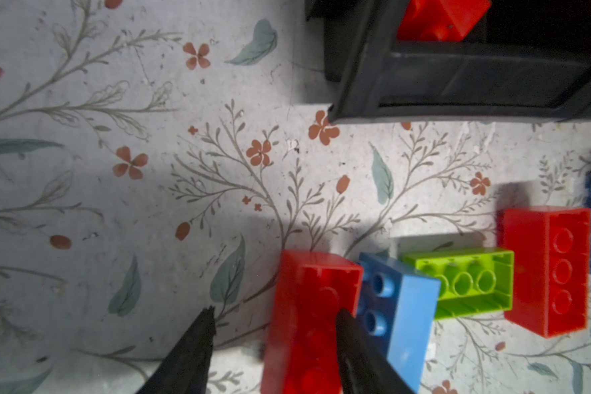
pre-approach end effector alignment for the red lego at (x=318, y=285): 0.018 meters to the right, 0.018 meters up.
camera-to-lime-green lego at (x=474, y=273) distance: 0.126 meters.
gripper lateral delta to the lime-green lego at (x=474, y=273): 0.113 meters to the right.
